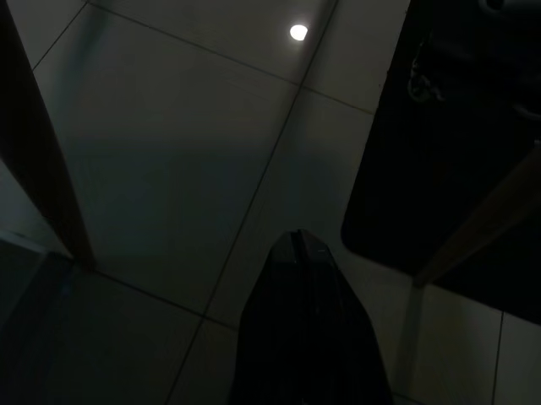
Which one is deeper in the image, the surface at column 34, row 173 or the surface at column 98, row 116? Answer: surface at column 98, row 116
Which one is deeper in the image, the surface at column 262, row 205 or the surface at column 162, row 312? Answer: surface at column 262, row 205
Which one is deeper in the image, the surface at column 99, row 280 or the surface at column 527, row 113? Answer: surface at column 527, row 113
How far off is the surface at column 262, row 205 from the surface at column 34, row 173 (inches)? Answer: 19.9
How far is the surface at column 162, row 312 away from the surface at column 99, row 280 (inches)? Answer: 5.6
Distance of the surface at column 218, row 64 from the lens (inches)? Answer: 35.4
